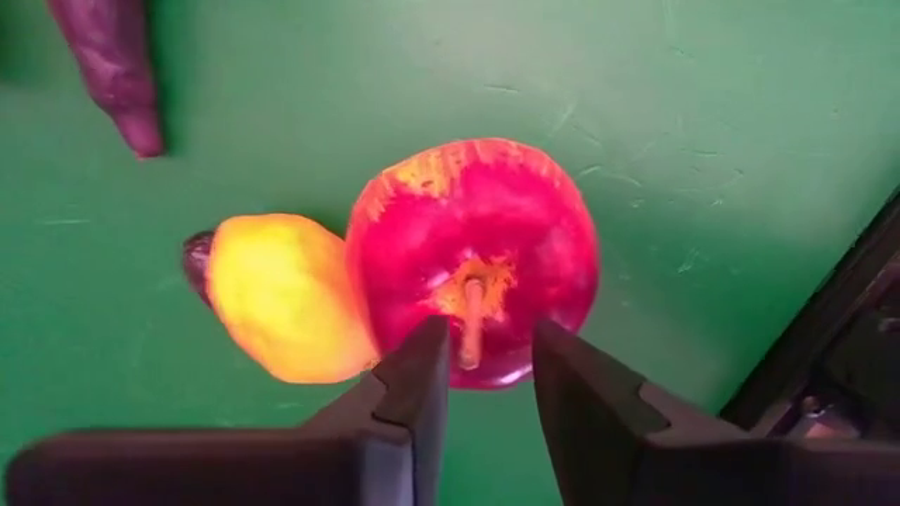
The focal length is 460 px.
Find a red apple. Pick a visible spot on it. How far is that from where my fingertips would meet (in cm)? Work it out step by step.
Where the fingertips would meet: pixel (496, 333), depth ≈ 10.9 cm
Red apple: pixel (473, 245), depth ≈ 11.2 cm
Ahead = object depth - fingertip depth = 11.2 - 10.9 = 0.3 cm
Right of the fingertips ≈ -0.5 cm
Down from the fingertips ≈ -2.1 cm
Total distance = √(ahead² + right² + down²) = √(0.3² + (-0.5)² + (-2.1)²) = 2.2 cm
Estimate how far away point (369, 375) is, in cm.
7.3
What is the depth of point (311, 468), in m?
0.04
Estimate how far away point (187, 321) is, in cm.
22.0
